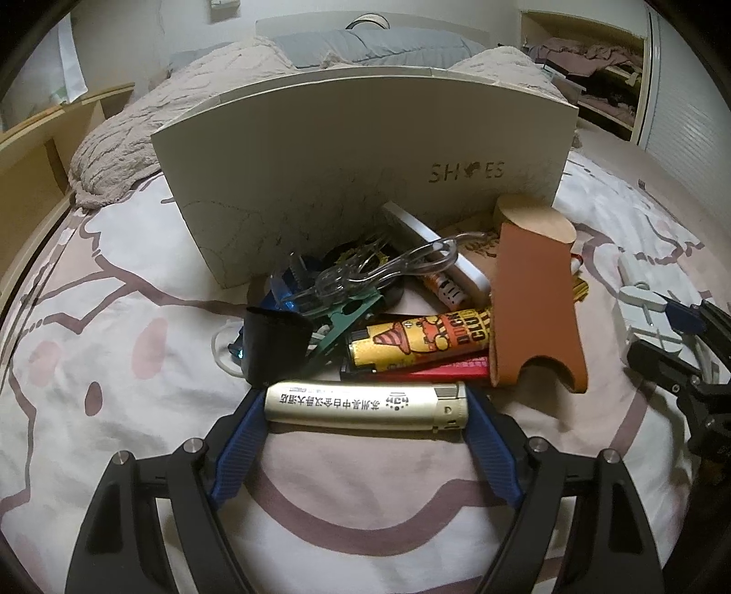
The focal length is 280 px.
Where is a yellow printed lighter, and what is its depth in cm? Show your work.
Position in the image: (421, 343)
Opposite edges: (417, 317), (424, 364)
Size in the image = √((424 − 417)² + (364 − 317)²) = 48 px
Actual size ≈ 2.1 cm
Depth = focal length × actual size / size in the image = 280 × 2.1 / 48 = 12.2 cm
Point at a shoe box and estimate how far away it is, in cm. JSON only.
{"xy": [361, 160], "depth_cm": 13.8}
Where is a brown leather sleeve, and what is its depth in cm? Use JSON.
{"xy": [535, 311], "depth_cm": 10.8}
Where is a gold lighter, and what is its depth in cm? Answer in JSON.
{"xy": [366, 405], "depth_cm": 10.2}
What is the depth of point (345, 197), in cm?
15.3
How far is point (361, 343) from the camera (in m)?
0.115
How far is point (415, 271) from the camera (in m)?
0.130
